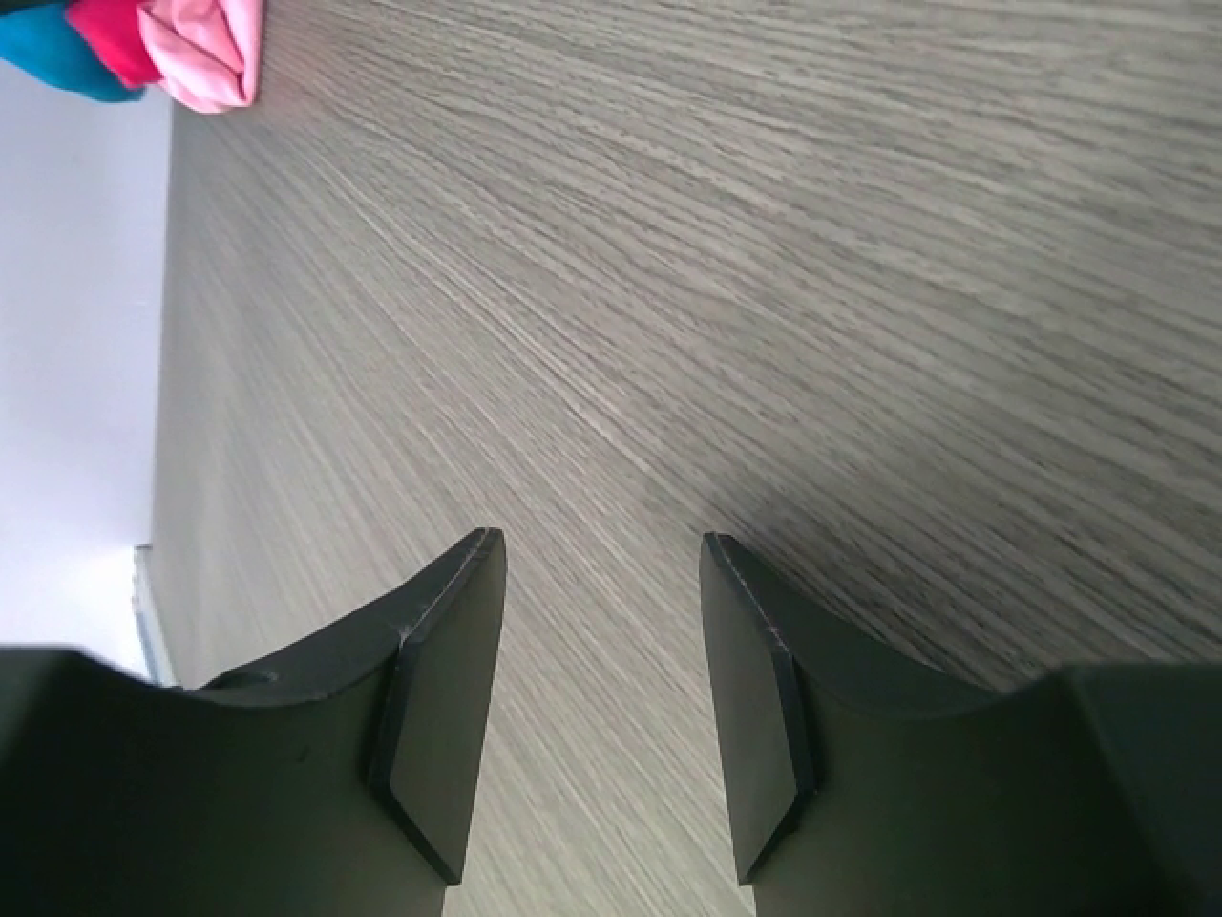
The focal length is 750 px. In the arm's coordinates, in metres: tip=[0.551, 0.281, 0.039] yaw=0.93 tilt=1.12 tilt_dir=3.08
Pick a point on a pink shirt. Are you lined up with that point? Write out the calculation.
Pink shirt: at (201, 48)
Where the gripper would land, going straight down: (674, 538)
Error right in the image ~ -0.301 m
Error up in the image ~ 0.212 m
Image right, in the arm's axes = (cos(yaw), sin(yaw)) = (cos(0.93), sin(0.93)) = (0.598, 0.802)
Image up, in the arm's axes = (-sin(yaw), cos(yaw)) = (-0.802, 0.598)
Move = error right * image right + error up * image up = -0.301 * (0.598, 0.802) + 0.212 * (-0.802, 0.598) = (-0.350, -0.115) m
Goal = tip + move = (0.551, 0.281) + (-0.350, -0.115) = (0.201, 0.166) m
Distance to move = sqrt((-0.350)**2 + (-0.115)**2) = 0.368 m
Lined up (within 0.02 m)? 0.368 >= 0.02, so no
